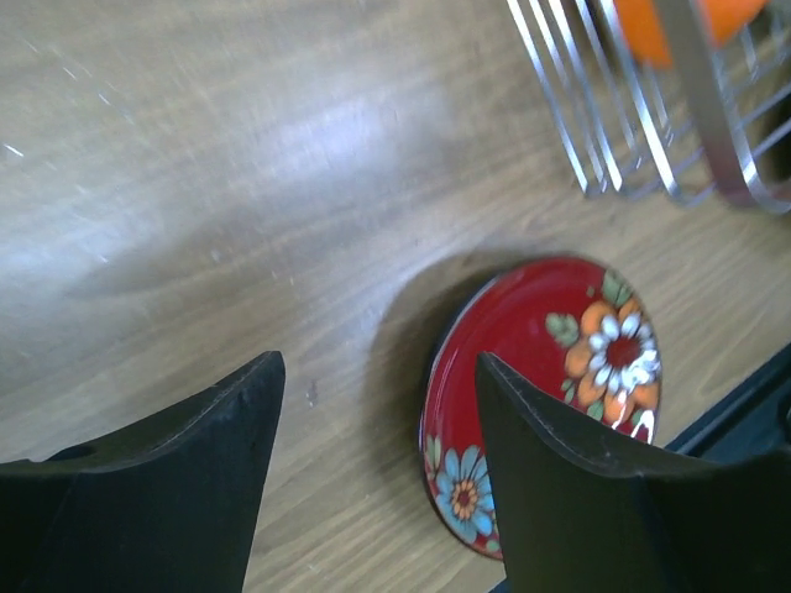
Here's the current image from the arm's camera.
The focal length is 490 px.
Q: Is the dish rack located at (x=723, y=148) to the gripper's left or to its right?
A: Right, that's it.
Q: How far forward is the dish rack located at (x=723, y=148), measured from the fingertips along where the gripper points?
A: 6.7 centimetres or so.
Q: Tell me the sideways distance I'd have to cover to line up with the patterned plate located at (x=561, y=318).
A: 9.3 centimetres right, roughly.
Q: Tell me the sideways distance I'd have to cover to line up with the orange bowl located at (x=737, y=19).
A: Roughly 17.5 centimetres right for the orange bowl located at (x=737, y=19).
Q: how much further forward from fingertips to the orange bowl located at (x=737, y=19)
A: Still 18.0 centimetres.
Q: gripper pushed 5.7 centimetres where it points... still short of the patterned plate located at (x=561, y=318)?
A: Yes
